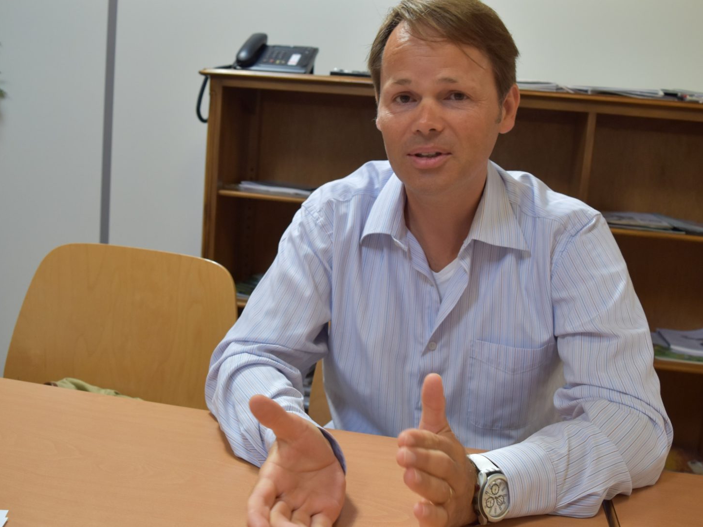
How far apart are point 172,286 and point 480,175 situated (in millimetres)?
686

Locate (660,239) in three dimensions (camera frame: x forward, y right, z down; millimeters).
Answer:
(2564, 1148, -89)

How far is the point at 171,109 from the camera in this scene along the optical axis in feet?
8.98

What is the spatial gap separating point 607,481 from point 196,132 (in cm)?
222

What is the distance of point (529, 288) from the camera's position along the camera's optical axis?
1247mm

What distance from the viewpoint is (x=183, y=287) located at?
1.45 m

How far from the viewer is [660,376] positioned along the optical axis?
103 inches

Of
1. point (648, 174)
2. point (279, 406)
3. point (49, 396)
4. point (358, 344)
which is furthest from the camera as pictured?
point (648, 174)

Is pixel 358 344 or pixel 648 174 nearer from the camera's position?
pixel 358 344

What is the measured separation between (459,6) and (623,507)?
859 mm

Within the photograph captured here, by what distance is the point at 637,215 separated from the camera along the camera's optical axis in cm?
237

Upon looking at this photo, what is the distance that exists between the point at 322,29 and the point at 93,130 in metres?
1.05

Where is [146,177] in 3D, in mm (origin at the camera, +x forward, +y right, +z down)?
(2795, -858, -360)

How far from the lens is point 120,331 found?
1.45 m

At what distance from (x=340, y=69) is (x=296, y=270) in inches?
57.9

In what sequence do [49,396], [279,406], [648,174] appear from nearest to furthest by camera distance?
[279,406] < [49,396] < [648,174]

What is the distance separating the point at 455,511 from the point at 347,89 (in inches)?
66.0

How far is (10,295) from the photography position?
9.75 ft

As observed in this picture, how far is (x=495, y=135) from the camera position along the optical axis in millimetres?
1310

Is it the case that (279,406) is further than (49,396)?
No

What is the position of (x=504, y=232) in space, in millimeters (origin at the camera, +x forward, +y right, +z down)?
(1259, 281, -57)

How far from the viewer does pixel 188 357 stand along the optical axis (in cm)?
143
